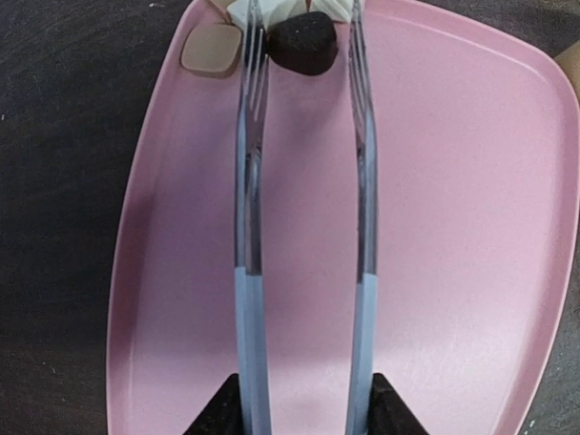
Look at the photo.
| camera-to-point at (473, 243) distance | 13.5 centimetres |
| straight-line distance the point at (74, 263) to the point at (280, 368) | 12.4 centimetres |
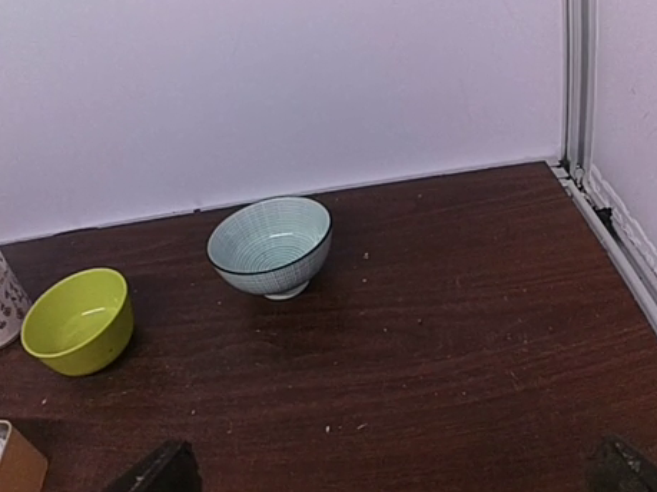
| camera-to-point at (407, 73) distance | 50.4 centimetres |
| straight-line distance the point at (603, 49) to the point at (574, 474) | 41.5 centimetres |
